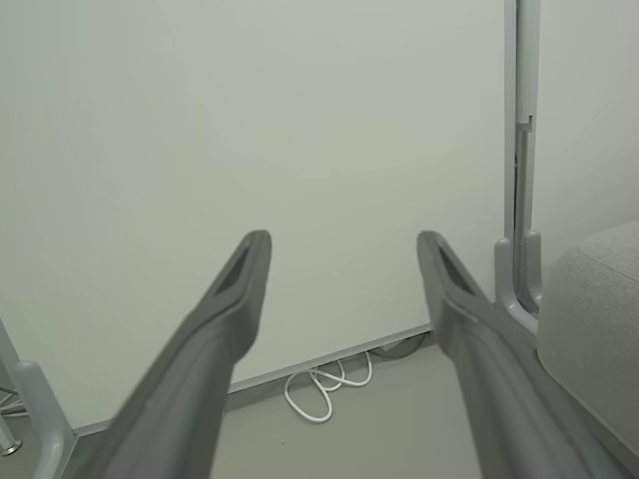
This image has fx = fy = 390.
(1) So which is further, point (29,333) or point (540,227)?
A. point (540,227) B. point (29,333)
Solution: A. point (540,227)
(2) Point (75,226) is how far from the camera?
A. 218.4 cm B. 35.8 cm C. 65.4 cm D. 119.6 cm
Solution: C. 65.4 cm
(3) What's the distance to point (249,157) from the camera position?
A. 117.7 cm B. 66.7 cm C. 207.6 cm
Solution: B. 66.7 cm
(4) Using depth, how far is point (278,55) from point (63,51)?
A. 19.8 cm B. 49.0 cm C. 31.1 cm D. 77.1 cm
Solution: C. 31.1 cm
(5) Give me the depth of point (131,69).
A. 118.9 cm B. 240.0 cm C. 58.9 cm D. 484.3 cm
Solution: C. 58.9 cm
(6) How far would I have to move to get from point (29,333) to point (75,226) in a straight line?
A. 38.3 cm B. 21.6 cm C. 12.2 cm
Solution: B. 21.6 cm
(7) Calculate the distance from point (131,69) to point (540,227).
A. 47.1 cm B. 87.7 cm
Solution: B. 87.7 cm
